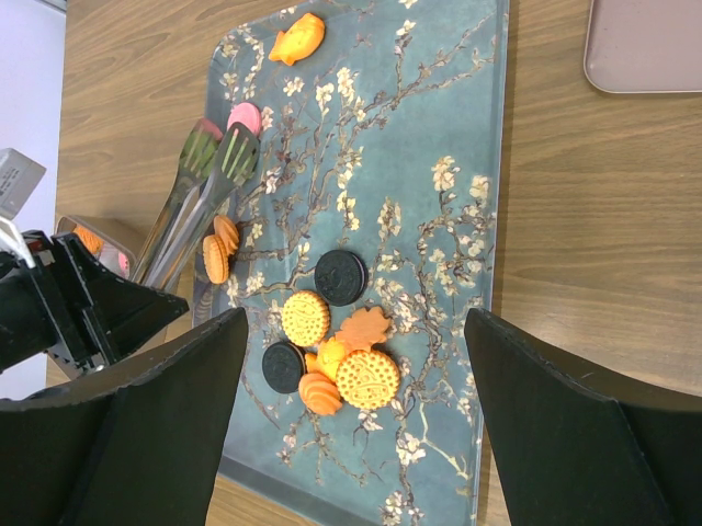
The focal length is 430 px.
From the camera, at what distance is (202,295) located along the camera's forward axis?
45.0cm

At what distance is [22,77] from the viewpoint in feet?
2.183

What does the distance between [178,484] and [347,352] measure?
235 millimetres

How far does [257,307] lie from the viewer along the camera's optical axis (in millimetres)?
413

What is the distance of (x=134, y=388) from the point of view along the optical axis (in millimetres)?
80

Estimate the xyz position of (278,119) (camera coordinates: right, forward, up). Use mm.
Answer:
(-74, 405, 138)

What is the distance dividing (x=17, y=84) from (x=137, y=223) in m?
0.360

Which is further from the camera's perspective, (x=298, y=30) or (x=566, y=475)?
(x=298, y=30)

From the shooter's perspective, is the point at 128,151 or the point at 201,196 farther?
the point at 128,151

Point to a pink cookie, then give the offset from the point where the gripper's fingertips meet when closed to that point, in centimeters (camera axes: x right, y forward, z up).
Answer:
(242, 115), offset (-11.1, 27.4, 16.5)

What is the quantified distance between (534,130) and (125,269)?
46.2 centimetres

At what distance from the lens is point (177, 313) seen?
0.369 metres

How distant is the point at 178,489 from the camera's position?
97 millimetres

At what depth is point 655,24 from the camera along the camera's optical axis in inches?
9.76

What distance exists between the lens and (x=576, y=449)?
0.250 ft

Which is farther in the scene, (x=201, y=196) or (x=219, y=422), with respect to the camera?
(x=201, y=196)

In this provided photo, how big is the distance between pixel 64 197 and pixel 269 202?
0.444 m

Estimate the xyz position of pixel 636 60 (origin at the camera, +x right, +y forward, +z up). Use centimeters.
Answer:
(16.7, 25.2, 12.2)
